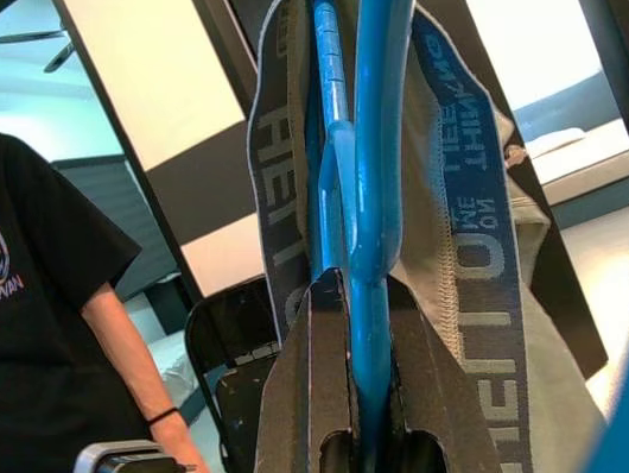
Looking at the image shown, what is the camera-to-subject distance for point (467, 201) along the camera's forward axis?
0.467 feet

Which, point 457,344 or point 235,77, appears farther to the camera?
point 235,77

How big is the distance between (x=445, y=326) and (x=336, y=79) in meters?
0.076

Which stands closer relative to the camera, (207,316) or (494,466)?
(494,466)

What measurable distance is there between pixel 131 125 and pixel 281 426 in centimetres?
116.0

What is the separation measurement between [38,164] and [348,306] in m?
0.886

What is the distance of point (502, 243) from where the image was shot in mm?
139

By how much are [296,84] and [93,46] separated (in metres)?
1.137

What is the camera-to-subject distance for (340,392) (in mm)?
69

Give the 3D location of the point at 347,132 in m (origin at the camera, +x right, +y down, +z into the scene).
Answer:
(0.007, -0.024, 0.110)

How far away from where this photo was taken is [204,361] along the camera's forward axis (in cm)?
119.0

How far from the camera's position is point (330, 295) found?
8.4 cm

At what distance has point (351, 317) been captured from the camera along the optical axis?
0.246ft

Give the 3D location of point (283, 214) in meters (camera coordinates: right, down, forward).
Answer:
(-0.010, -0.007, 0.154)

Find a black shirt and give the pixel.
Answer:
[18,310]

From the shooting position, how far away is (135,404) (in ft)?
2.637

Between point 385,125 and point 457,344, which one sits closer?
point 385,125

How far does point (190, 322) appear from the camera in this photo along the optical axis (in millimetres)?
1170
